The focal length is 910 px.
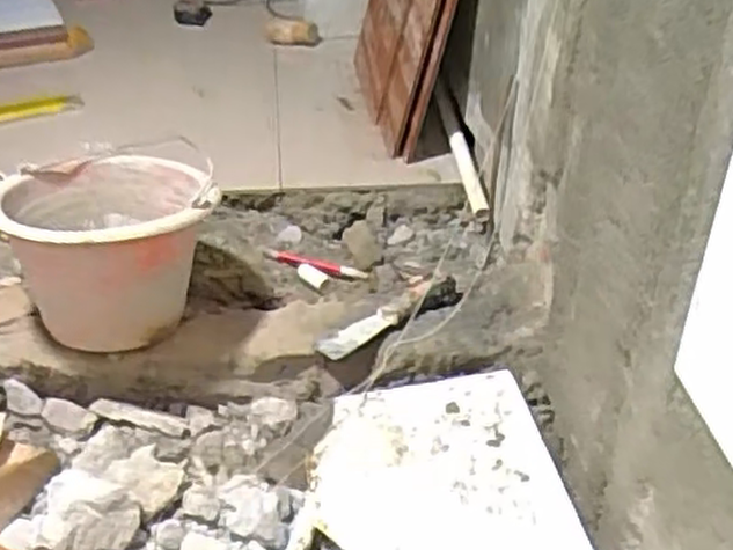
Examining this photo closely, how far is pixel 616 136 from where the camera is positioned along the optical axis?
814 mm

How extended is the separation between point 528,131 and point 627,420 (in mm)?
353

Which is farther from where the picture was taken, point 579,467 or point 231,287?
point 231,287

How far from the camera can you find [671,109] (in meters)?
0.711

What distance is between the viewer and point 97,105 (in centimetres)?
149.2

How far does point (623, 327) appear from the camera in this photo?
842 mm

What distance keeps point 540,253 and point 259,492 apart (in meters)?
0.422

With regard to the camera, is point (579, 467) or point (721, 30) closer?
point (721, 30)

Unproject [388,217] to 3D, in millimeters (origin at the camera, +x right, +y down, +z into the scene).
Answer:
(30, -80, 1265)

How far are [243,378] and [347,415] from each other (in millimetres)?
139

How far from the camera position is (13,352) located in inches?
40.72

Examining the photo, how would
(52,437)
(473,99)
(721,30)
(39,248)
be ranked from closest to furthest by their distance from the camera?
(721,30)
(39,248)
(52,437)
(473,99)

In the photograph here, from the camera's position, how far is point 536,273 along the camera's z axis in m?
1.095

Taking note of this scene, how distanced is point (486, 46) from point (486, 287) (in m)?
0.299

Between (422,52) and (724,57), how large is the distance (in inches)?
26.54

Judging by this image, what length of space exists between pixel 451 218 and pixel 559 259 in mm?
270

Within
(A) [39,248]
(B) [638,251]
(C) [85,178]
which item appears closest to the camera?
(B) [638,251]

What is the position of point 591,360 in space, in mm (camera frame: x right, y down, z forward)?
(226, 87, 928)

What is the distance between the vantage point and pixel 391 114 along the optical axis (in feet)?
4.457

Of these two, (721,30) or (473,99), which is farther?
(473,99)

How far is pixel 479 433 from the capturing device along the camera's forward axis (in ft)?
3.228

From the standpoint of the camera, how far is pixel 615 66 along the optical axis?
0.809 metres

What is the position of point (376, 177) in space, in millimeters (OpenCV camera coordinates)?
(14, -139, 1304)
